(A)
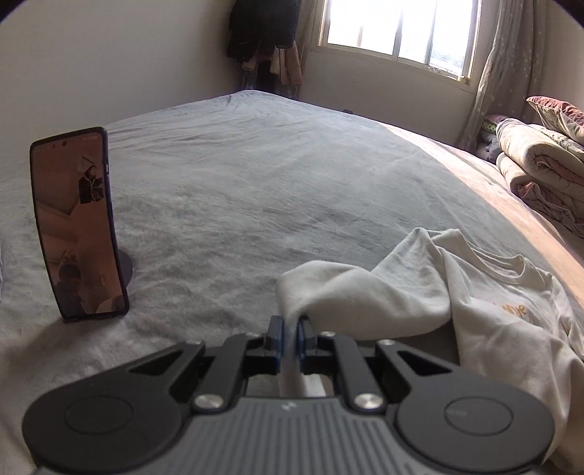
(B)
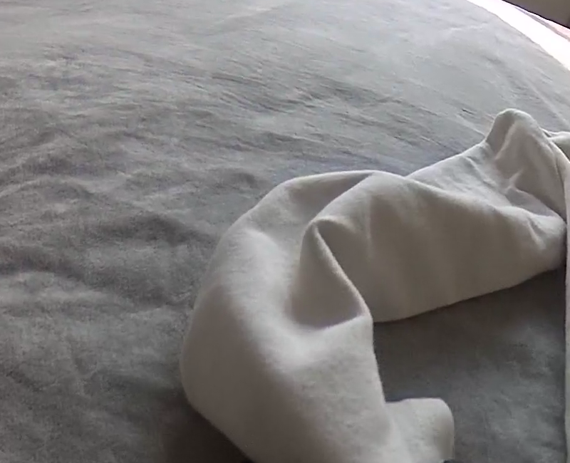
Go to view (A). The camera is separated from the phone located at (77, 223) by 17.4 cm.
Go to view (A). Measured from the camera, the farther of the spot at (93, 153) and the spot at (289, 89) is the spot at (289, 89).
